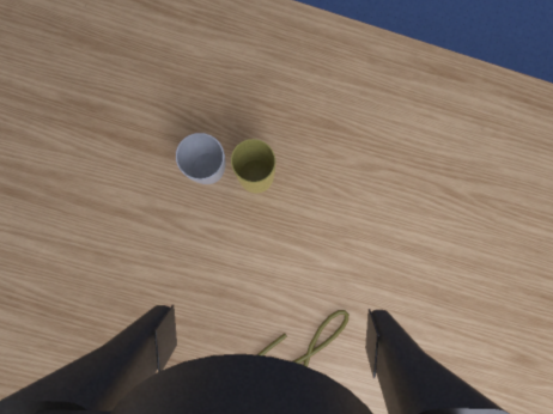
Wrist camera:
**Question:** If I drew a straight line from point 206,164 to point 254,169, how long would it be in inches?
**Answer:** ~2.6 inches.

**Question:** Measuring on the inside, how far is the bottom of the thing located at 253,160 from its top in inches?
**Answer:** ~3.1 inches.

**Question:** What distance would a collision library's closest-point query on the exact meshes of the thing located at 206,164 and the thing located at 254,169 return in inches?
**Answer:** ~0.4 inches.

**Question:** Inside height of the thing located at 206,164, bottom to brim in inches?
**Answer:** ~2.3 inches.

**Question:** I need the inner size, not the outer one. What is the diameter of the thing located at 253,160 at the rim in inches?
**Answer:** ~2.0 inches.

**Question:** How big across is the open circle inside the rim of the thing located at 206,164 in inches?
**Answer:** ~2.1 inches.

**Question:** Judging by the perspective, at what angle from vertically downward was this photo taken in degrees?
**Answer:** ~8°.

